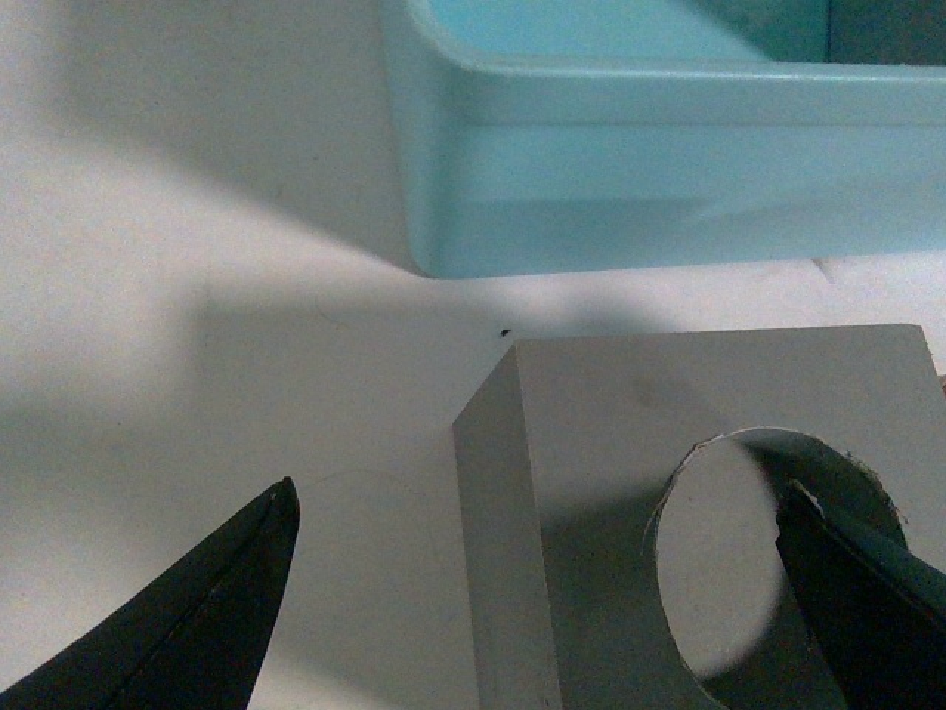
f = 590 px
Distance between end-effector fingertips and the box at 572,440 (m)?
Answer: 0.012 metres
